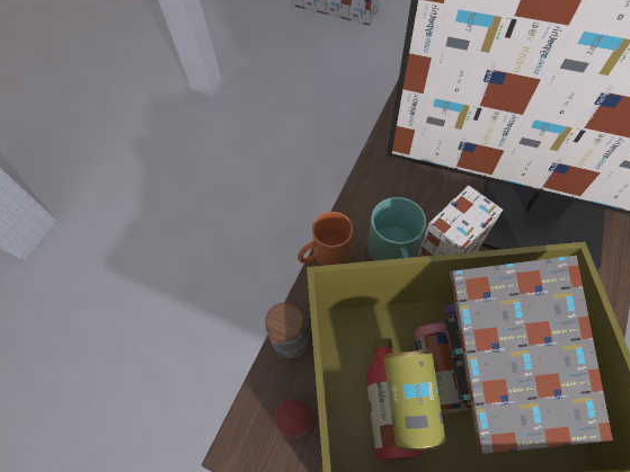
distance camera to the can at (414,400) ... 0.579 m
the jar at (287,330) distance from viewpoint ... 0.661 m
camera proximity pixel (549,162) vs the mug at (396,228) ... Pixel (549,162)
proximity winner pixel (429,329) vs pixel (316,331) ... Pixel (316,331)
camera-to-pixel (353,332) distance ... 0.768 m
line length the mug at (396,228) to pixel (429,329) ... 0.227 m
